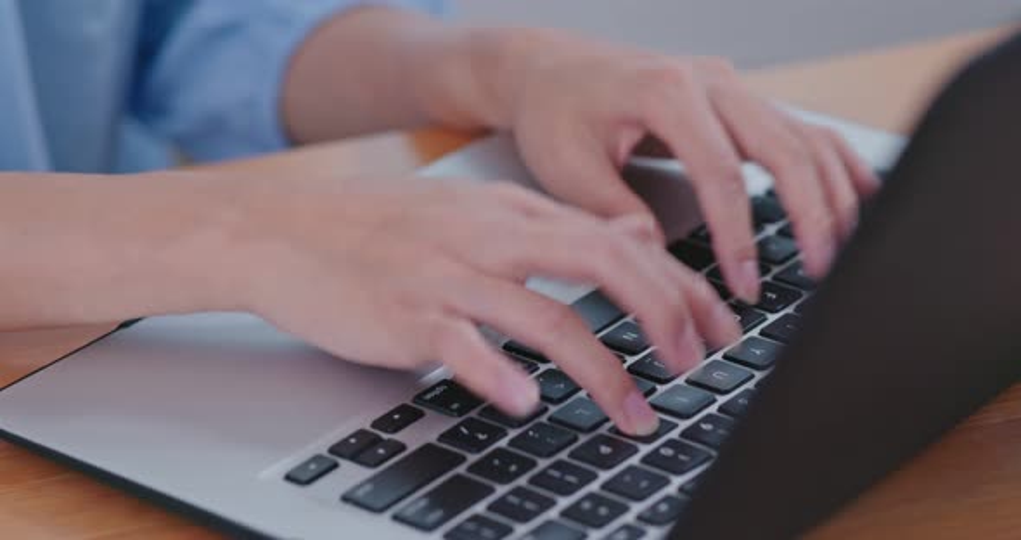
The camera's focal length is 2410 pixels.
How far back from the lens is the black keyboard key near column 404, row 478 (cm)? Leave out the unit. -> 67.8
